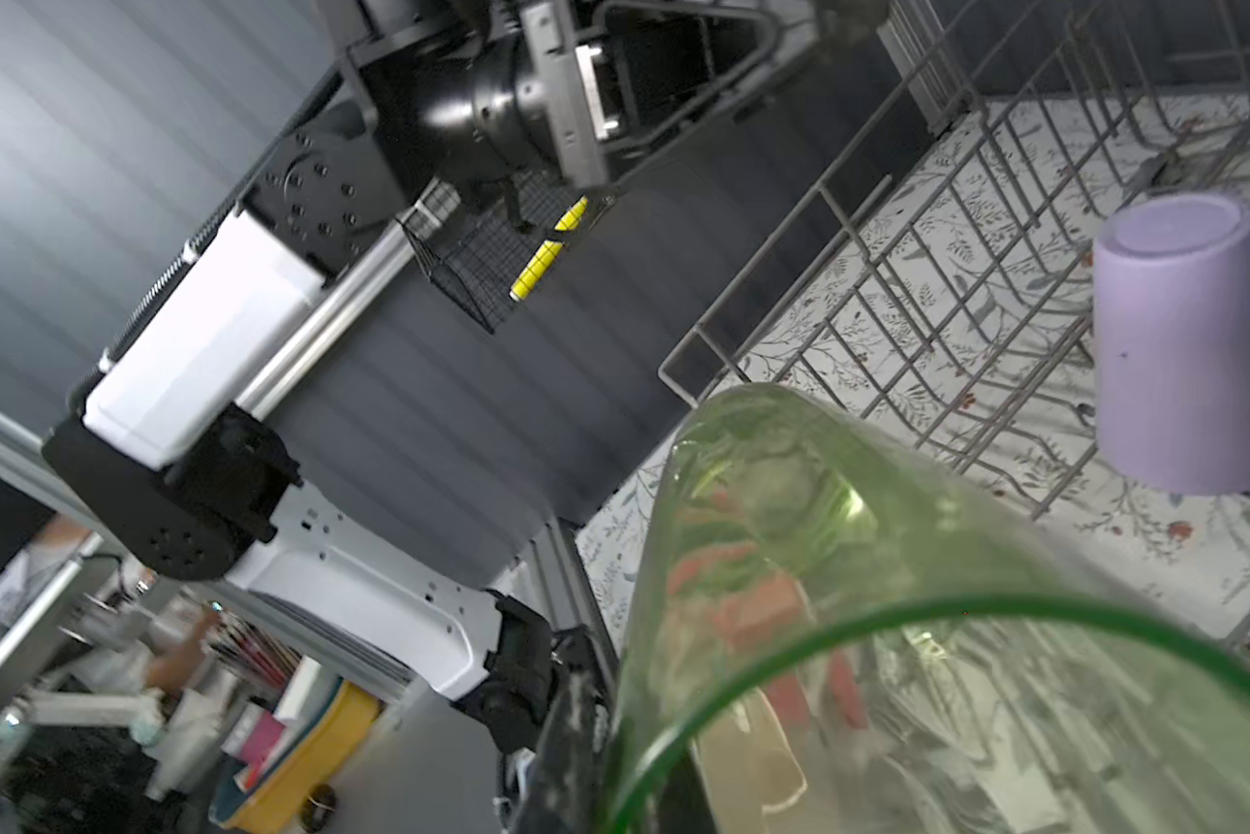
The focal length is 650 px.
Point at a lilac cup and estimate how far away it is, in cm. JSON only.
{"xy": [1197, 393], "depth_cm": 30.7}
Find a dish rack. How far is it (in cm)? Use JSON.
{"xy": [945, 275], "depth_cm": 59.7}
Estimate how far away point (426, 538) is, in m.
0.844
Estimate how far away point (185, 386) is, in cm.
35.9
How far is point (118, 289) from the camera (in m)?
0.665
